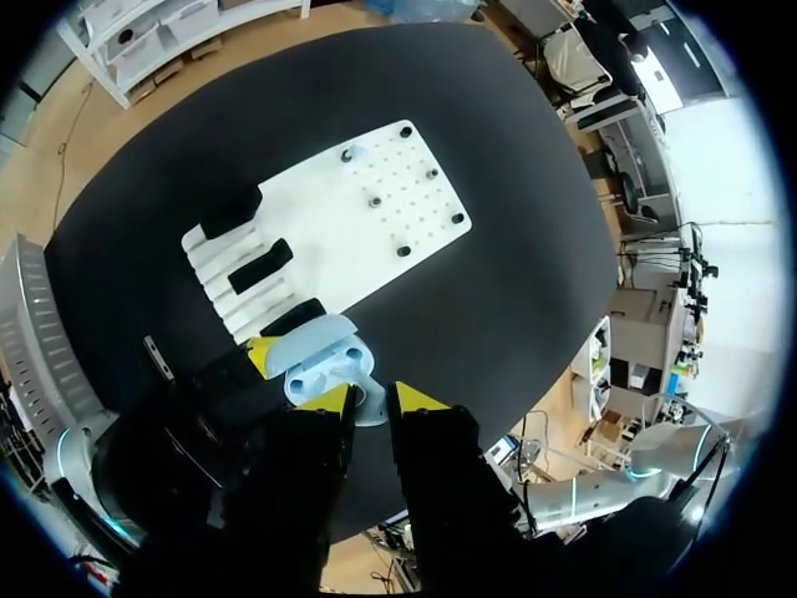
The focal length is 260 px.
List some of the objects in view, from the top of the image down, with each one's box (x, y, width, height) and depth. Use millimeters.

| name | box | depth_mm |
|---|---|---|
| white plastic board | [182, 121, 290, 222] | 264 |
| white storage bin | [572, 316, 38, 69] | 1216 |
| white storage bin | [572, 369, 38, 53] | 1206 |

